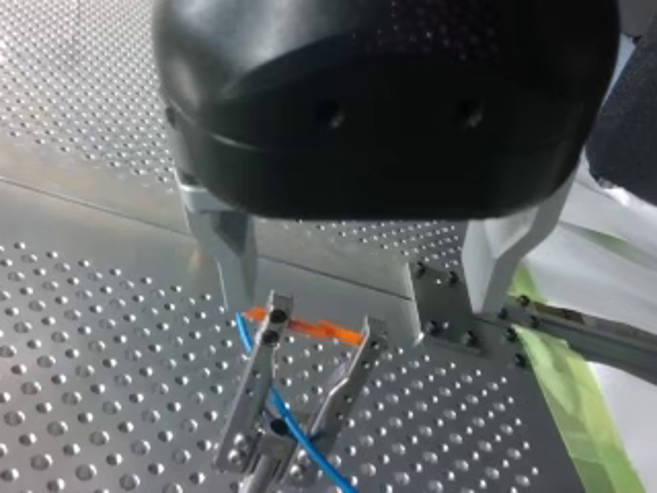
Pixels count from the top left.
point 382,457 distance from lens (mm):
352
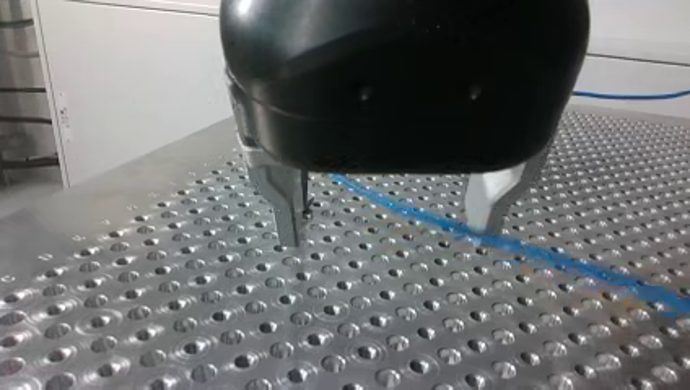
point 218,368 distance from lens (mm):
173
